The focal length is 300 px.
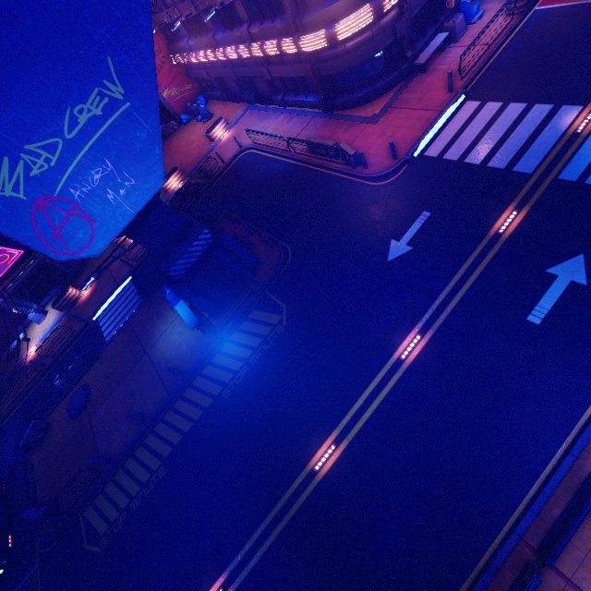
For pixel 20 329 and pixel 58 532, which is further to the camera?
pixel 20 329

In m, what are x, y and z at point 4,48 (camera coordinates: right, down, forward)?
(-6.22, -5.27, 6.31)

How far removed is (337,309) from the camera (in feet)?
43.5

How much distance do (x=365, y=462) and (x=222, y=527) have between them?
20.3 ft

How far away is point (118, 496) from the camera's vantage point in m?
14.1

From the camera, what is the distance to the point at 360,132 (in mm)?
17844

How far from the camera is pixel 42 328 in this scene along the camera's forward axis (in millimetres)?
25734

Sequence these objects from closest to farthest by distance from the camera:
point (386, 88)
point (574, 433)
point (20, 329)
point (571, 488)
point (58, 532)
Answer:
point (571, 488) < point (574, 433) < point (58, 532) < point (386, 88) < point (20, 329)

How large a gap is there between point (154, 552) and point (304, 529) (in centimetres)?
688

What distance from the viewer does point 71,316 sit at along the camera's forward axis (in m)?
22.1

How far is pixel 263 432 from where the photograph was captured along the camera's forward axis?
12.2 meters

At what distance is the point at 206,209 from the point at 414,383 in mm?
18930

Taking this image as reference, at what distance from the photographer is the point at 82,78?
7254 mm

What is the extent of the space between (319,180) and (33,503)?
24192 millimetres

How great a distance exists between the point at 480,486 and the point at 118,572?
577 inches

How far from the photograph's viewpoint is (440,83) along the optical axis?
16547 millimetres

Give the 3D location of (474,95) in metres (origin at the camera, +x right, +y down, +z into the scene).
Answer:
(9.25, -10.34, 15.29)

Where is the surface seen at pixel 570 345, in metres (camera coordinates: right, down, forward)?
(8.35, 1.53, 8.98)

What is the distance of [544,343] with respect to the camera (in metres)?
9.30

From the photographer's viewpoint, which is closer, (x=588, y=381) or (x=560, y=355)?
(x=588, y=381)

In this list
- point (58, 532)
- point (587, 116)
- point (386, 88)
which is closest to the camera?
point (587, 116)

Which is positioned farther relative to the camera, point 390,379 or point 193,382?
point 193,382

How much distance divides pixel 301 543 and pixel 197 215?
15765 mm
